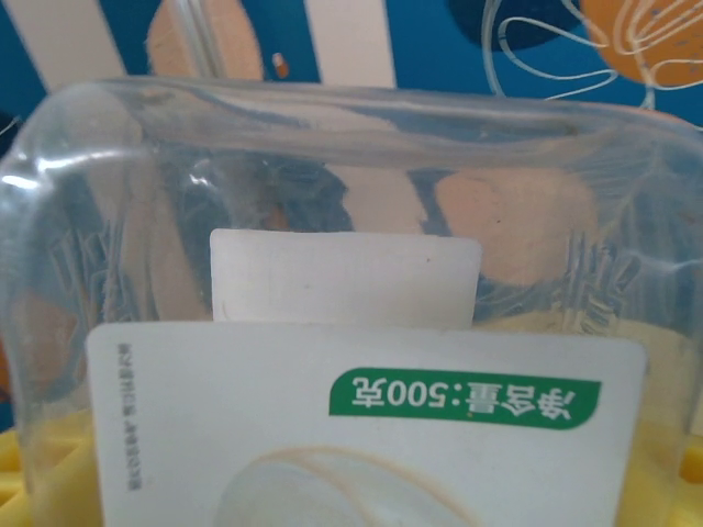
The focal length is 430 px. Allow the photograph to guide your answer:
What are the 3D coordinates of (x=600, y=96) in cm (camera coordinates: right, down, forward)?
(18.6, -12.4, 31.7)

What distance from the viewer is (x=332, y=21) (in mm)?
484

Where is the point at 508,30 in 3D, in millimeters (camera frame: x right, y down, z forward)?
(128, -189, 347)

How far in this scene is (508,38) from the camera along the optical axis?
35.0cm

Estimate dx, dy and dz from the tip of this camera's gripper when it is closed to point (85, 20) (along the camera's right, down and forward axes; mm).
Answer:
(-357, -361, 482)

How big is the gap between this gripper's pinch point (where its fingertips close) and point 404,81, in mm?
419

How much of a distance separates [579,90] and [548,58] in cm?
3.5

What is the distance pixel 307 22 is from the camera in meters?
0.515

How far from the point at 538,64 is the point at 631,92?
0.239ft

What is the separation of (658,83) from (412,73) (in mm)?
218

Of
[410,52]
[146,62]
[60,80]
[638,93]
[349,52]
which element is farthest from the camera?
[146,62]

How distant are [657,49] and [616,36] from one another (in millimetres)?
28

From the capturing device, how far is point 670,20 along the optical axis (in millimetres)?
270

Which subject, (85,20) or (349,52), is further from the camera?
(85,20)

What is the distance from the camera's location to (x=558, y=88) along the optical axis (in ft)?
1.104

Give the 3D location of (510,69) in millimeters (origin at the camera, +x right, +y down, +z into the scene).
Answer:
(135, -162, 359)

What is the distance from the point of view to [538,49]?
336 millimetres

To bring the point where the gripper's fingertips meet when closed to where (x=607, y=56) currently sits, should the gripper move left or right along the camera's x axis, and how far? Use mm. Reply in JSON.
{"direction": "right", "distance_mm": 182}

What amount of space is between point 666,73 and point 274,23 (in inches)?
18.01

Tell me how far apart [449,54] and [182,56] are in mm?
470

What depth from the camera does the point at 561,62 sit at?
327 mm

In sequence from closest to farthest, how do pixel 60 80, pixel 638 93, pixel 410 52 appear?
pixel 638 93 < pixel 410 52 < pixel 60 80

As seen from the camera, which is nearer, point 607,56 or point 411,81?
point 607,56

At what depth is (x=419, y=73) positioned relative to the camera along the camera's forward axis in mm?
429

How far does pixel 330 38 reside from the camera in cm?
49.9

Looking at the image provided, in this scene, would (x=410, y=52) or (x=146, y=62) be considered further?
(x=146, y=62)
